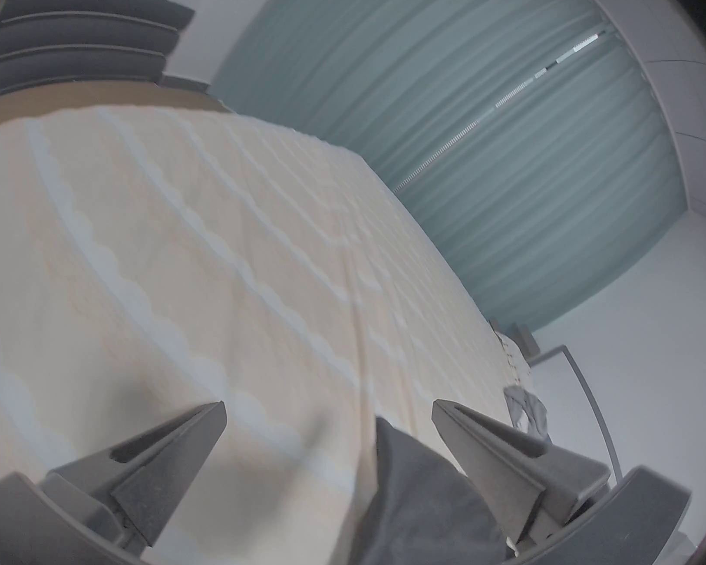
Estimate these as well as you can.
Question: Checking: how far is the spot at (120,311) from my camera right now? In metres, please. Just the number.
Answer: 0.074

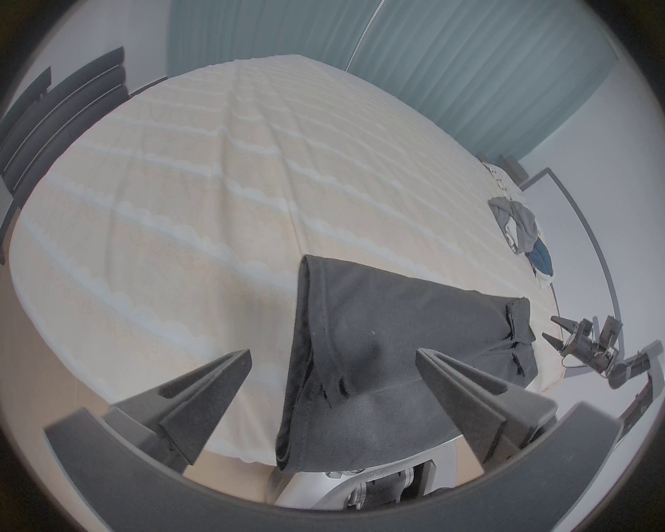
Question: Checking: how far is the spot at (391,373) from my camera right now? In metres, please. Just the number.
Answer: 0.136

